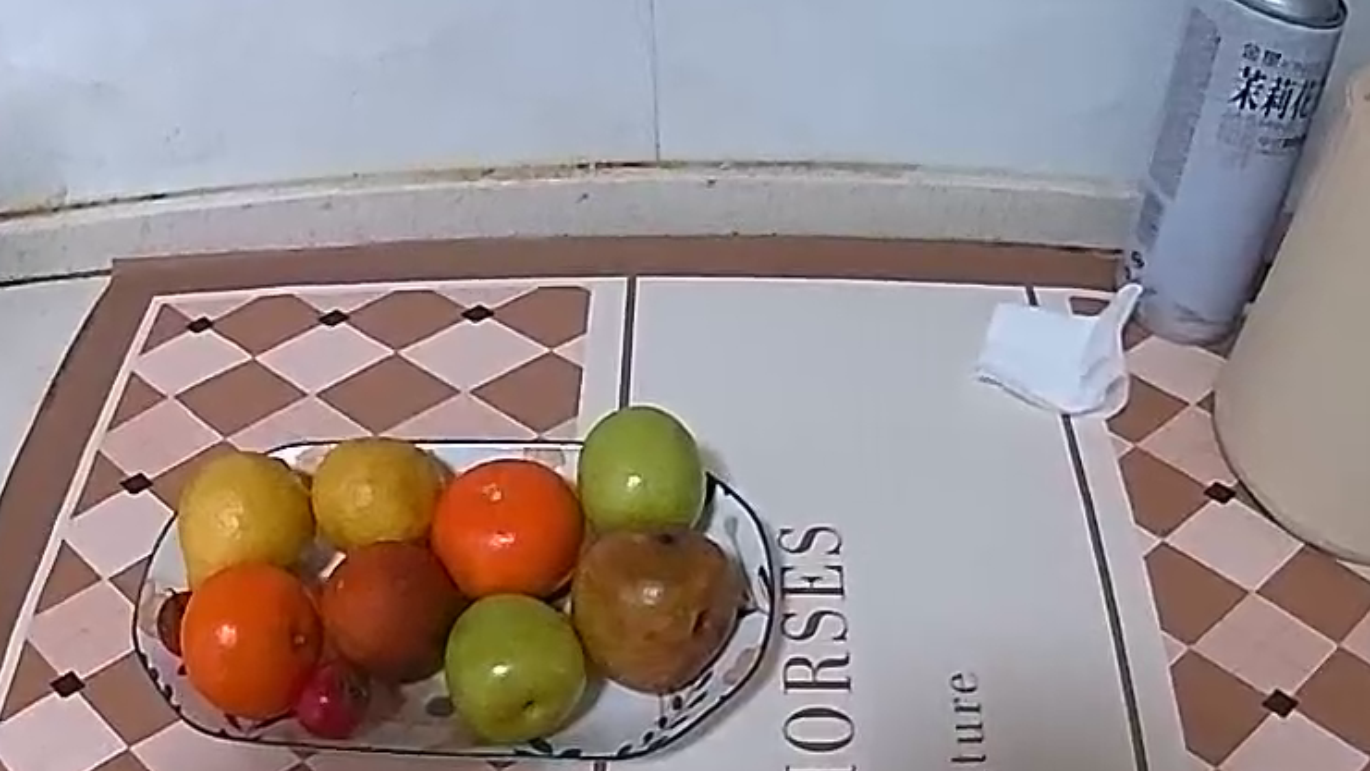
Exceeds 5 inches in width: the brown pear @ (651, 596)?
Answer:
No
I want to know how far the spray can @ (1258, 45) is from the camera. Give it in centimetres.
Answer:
43.3 centimetres
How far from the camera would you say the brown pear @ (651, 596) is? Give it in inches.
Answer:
16.6 inches
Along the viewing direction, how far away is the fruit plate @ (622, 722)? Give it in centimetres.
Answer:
45.0 centimetres
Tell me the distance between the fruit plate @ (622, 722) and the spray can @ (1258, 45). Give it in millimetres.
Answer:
423 millimetres
